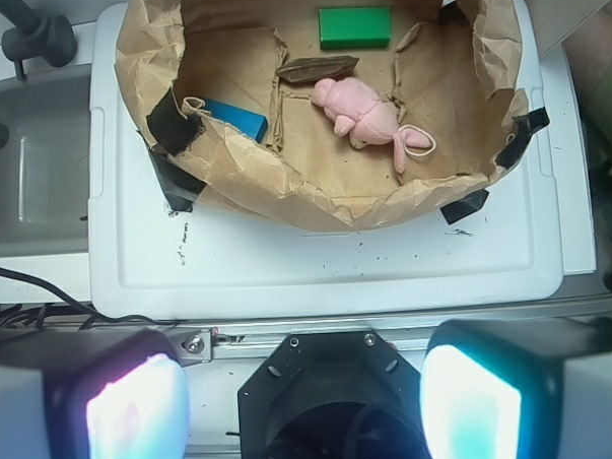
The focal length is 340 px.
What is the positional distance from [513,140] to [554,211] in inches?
6.82

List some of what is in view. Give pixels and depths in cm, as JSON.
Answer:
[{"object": "dark tap", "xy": [32, 30], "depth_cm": 25.9}, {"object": "wood chip", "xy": [319, 68], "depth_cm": 28.0}]

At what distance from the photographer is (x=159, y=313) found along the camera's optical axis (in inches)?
10.86

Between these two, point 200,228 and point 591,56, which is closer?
point 200,228

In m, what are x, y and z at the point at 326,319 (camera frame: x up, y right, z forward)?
(-0.075, 0.017, 0.279)

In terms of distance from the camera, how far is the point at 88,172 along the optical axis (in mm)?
303

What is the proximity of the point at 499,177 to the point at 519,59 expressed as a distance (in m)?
0.089

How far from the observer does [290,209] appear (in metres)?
0.174

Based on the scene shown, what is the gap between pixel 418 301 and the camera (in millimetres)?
281

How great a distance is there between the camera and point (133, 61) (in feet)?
0.602

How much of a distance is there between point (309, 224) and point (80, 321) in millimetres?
239

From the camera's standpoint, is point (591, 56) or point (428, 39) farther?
point (591, 56)

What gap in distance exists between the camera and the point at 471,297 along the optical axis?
0.922ft

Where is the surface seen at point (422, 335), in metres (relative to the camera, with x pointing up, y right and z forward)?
(-0.089, 0.098, 0.280)

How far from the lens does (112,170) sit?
28.7cm

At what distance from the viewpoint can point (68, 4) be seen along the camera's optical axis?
0.934 ft

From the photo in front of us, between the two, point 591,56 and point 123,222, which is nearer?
point 123,222

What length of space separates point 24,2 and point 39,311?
0.273 m
